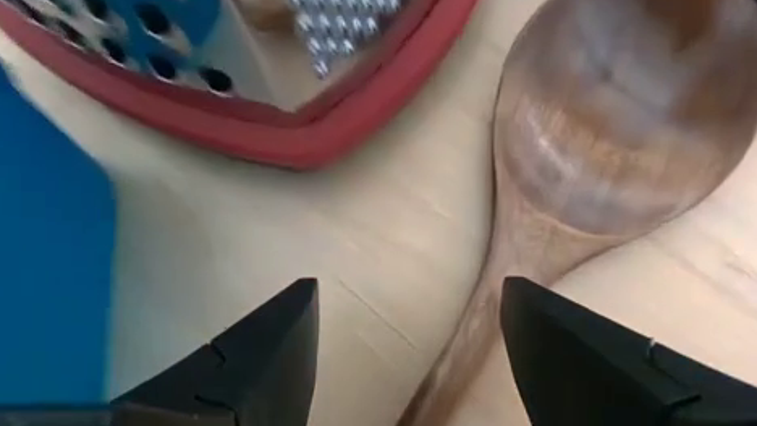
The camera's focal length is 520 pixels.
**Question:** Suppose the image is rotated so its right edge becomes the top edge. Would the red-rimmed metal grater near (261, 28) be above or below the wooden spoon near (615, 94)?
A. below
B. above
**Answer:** A

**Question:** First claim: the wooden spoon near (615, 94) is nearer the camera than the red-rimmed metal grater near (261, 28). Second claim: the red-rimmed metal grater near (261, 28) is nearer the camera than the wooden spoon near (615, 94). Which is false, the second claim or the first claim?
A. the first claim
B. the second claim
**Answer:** A

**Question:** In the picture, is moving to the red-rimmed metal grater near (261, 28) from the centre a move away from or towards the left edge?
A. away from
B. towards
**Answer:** B

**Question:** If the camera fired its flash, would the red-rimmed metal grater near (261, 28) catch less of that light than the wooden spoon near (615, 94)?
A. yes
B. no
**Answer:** B

